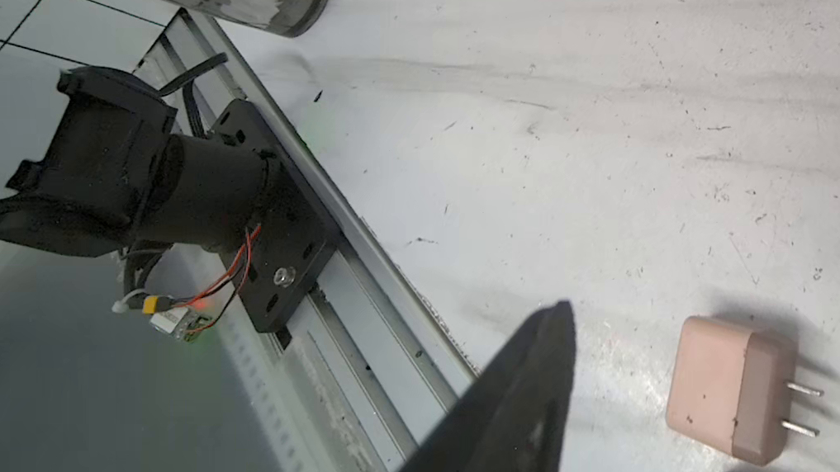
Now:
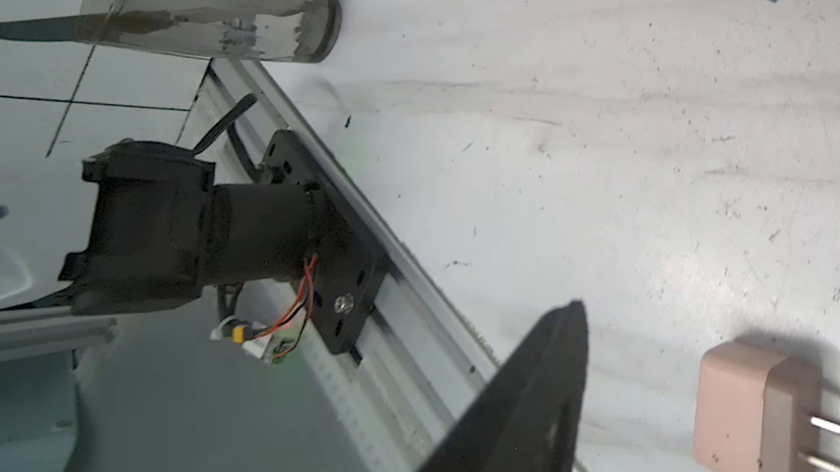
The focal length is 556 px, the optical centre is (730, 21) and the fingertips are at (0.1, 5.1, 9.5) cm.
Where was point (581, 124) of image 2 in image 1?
[576, 109]
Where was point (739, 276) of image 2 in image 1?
[723, 255]
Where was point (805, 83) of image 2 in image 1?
[801, 82]
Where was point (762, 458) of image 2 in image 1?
[738, 417]
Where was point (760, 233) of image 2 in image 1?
[747, 216]
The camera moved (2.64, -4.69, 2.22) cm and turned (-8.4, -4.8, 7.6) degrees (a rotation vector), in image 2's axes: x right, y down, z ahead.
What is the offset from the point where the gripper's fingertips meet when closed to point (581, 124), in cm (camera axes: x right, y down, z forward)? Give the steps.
In image 1: (576, 109)
Lens distortion: small
With the camera's turn undone = (576, 109) rotated by (8.4, 4.8, -7.6) degrees = (634, 42)
Parallax in y = 42 - 124 = -82 px
Pixels from centre = 42 - 21 = 21 px
Depth = (focal length · move down - pixels from centre · move ahead) / parallax = (556 · (-4.69) - 21 · 2.22) / (-82) = (-2607.64 - 46.62) / (-82) = -2654.26 / (-82) = 32.4 cm
Right of the camera ≈ -8.6 cm
Down from the camera ≈ 5.6 cm
From the fingertips = (right, down, depth) - fingertips = (-8.6, 5.6, 32.4) - (0.1, 5.1, 9.5) = (-8.7, 0.5, 22.9) cm
Between the fingers? no
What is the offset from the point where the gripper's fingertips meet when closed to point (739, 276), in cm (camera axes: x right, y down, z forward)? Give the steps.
In image 1: (723, 255)
Lens distortion: small
With the camera's turn undone = (723, 255) rotated by (8.4, 4.8, -7.6) degrees = (793, 161)
Parallax in y = 161 - 276 = -115 px
Pixels from centre = 161 - 21 = 140 px
Depth = (focal length · move down - pixels from centre · move ahead) / parallax = (556 · (-4.69) - 140 · 2.22) / (-115) = (-2607.64 - 310.8) / (-115) = -2918.44 / (-115) = 25.4 cm
Right of the camera ≈ 0.5 cm
Down from the camera ≈ 10.9 cm
From the fingertips = (right, down, depth) - fingertips = (0.5, 10.9, 25.4) - (0.1, 5.1, 9.5) = (0.4, 5.8, 15.9) cm
Between the fingers? no
